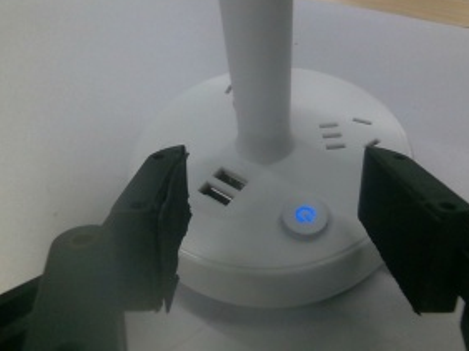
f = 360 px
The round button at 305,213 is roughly 1.5 cm across.
